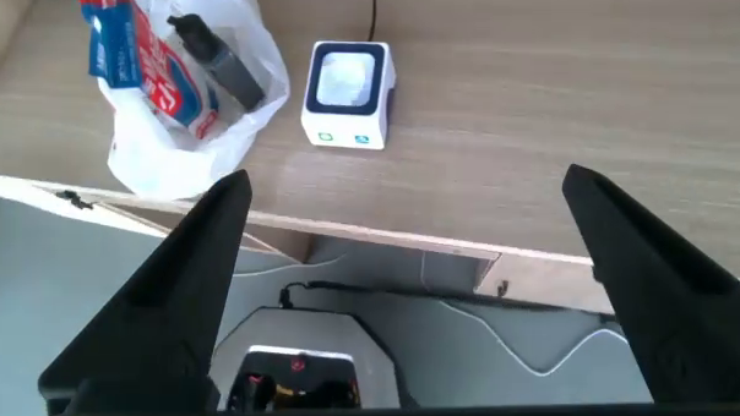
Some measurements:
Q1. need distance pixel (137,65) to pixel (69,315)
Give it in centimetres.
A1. About 122.8 cm, straight-line.

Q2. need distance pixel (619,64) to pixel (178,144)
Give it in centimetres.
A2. About 54.5 cm, straight-line.

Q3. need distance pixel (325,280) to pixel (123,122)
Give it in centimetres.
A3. About 81.7 cm, straight-line.

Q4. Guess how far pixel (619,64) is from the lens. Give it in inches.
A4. Somewhere near 18.9 in.

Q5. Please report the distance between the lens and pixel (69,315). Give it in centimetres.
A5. Maybe 128.3 cm.

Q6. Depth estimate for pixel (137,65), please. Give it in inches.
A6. 16.3 in or so.

